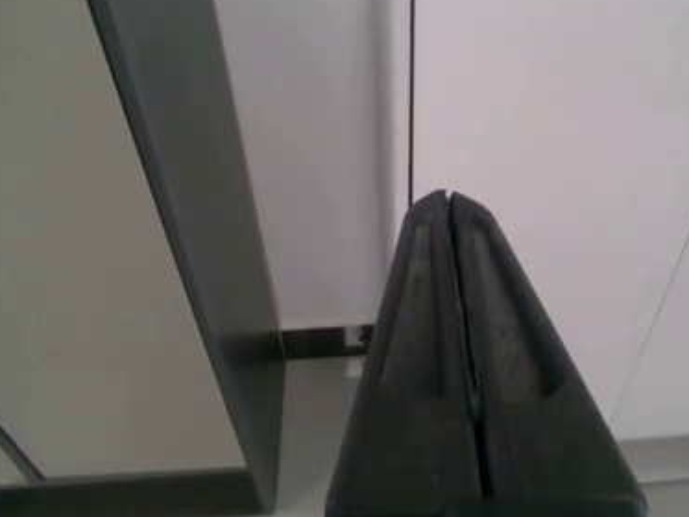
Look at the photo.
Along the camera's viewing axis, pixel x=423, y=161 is forty-four centimetres out.
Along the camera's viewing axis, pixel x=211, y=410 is sixty-three centimetres out.
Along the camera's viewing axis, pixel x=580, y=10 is thirty-seven centimetres out.
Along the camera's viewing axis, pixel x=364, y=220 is eighty-one centimetres out.
